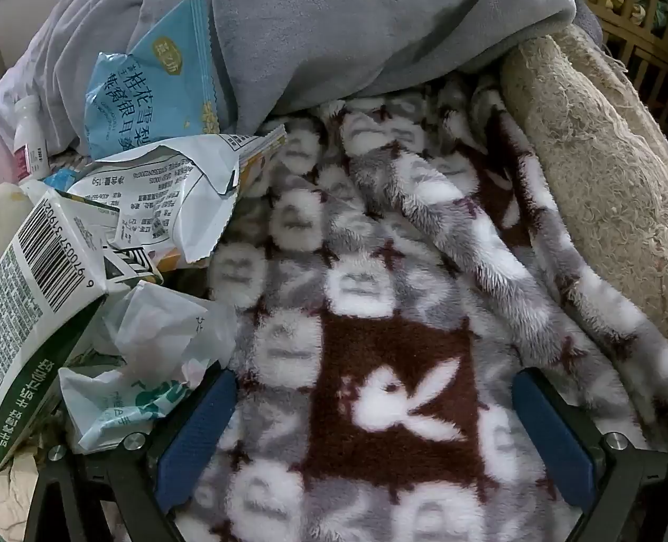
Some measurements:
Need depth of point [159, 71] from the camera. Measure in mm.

117 mm

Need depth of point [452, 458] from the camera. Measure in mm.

66 mm

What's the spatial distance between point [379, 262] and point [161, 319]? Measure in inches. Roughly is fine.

3 in

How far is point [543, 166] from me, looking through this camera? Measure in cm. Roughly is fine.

10 cm

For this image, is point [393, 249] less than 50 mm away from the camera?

no

